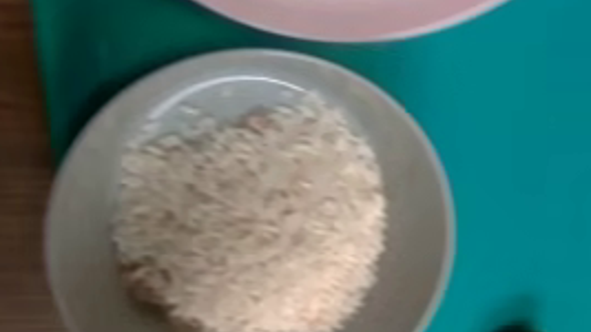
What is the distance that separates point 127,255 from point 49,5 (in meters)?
0.088

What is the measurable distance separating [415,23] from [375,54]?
0.077 feet

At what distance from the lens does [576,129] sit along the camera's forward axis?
266 mm

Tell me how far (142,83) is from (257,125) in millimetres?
53

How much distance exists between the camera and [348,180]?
0.247m

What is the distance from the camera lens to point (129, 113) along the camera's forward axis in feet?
0.732

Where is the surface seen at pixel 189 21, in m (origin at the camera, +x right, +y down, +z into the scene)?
(-0.035, -0.048, 0.235)

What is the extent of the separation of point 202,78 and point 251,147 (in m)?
0.028

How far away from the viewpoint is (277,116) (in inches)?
9.52

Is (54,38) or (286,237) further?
(286,237)

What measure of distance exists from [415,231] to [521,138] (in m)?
0.060

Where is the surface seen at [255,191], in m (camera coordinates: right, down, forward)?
(-0.014, 0.008, 0.241)

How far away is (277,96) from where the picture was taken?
0.791 ft

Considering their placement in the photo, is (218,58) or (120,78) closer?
(218,58)

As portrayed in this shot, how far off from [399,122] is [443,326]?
4.31 inches

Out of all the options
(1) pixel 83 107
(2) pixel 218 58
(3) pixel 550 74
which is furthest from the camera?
(3) pixel 550 74

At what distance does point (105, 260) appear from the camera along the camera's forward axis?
23.9cm

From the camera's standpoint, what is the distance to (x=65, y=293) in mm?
213

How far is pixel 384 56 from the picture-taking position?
0.248 m

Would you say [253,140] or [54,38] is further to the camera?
[253,140]

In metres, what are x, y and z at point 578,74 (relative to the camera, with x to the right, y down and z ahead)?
(0.101, -0.033, 0.259)

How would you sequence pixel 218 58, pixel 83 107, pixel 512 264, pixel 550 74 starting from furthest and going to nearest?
pixel 512 264 > pixel 550 74 > pixel 83 107 > pixel 218 58

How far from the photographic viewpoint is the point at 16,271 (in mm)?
259
